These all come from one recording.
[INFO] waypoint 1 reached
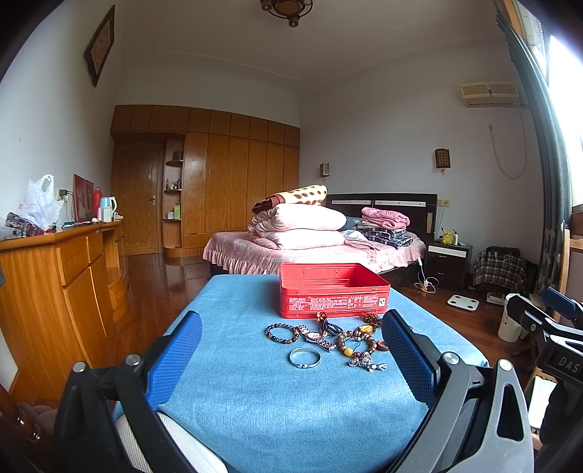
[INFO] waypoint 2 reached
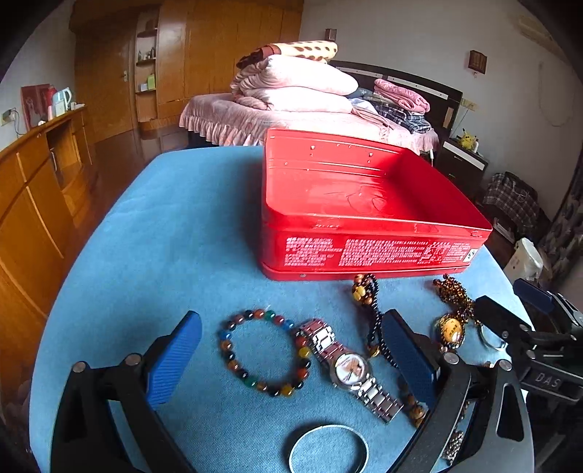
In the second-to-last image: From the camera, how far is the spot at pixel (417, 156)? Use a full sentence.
The depth of the spot at pixel (417, 156) is 2.42 meters.

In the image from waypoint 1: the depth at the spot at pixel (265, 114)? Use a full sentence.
The spot at pixel (265, 114) lies at roughly 3.78 meters from the camera.

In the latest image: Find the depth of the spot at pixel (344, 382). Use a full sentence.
Looking through the camera, the spot at pixel (344, 382) is about 0.12 meters away.

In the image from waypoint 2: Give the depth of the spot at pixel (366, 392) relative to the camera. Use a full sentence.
From where the picture was taken, the spot at pixel (366, 392) is about 0.12 meters away.

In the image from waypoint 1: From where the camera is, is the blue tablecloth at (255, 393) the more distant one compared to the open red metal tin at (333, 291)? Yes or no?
No

